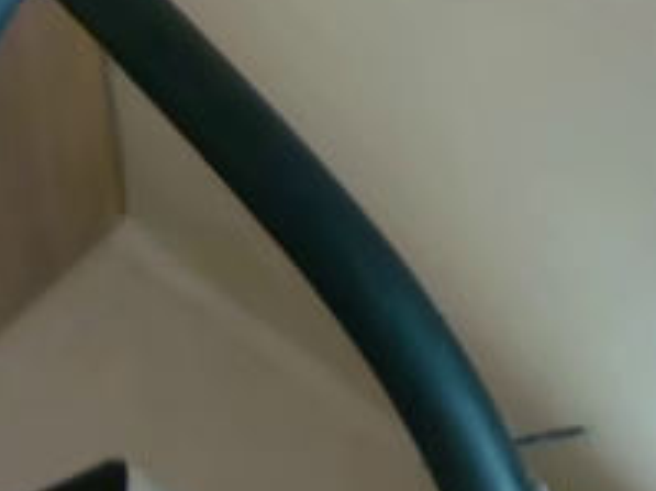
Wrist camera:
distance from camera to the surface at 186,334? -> 108.4 centimeters or so.
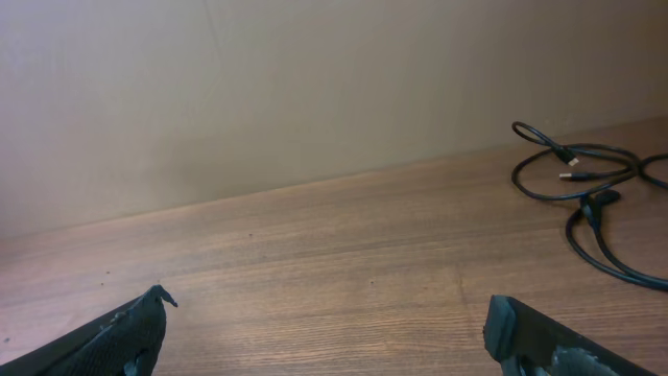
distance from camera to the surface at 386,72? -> 55.5 centimeters or so.
